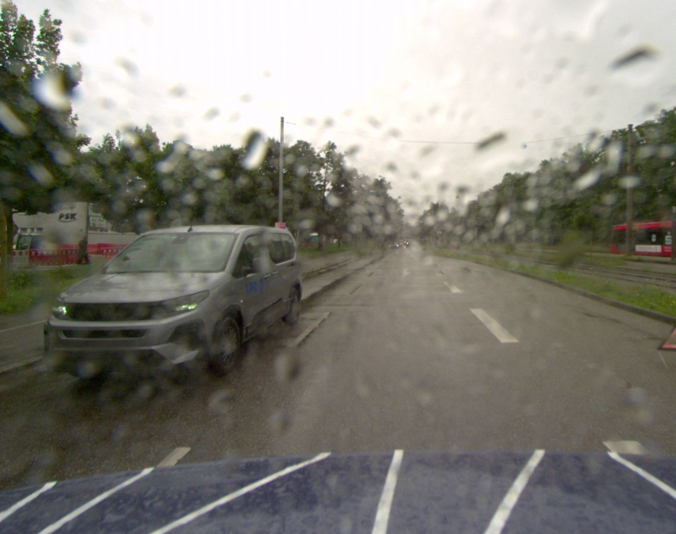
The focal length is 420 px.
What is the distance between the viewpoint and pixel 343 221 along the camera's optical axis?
57621mm

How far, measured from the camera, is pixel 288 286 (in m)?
7.53

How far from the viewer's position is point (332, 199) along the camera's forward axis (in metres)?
47.8

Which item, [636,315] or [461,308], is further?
[461,308]

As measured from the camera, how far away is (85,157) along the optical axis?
1998 cm

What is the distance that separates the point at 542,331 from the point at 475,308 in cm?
258

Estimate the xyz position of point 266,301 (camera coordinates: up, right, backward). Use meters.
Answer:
(-0.51, -1.00, -6.49)

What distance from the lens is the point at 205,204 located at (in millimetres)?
18286

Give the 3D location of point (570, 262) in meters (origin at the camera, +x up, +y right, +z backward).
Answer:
(0.31, 17.82, -29.60)

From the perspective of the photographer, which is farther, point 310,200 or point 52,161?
point 310,200

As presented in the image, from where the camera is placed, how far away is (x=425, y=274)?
19.1m

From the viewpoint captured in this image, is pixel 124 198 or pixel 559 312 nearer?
pixel 559 312

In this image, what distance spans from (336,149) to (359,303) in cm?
3824

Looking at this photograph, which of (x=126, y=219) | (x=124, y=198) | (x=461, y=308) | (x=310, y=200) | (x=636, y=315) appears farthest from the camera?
(x=310, y=200)

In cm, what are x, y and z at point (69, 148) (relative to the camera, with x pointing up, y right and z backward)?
(288, -631, -1098)

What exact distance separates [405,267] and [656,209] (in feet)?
119

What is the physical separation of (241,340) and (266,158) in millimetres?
53112

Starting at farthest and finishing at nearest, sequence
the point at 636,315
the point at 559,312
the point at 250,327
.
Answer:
1. the point at 559,312
2. the point at 636,315
3. the point at 250,327

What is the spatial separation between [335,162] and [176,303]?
4430 centimetres

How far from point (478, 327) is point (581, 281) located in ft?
25.7

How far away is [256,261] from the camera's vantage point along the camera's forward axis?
6.50m

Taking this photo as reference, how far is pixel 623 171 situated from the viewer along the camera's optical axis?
50530 millimetres

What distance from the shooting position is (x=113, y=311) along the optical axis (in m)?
4.58
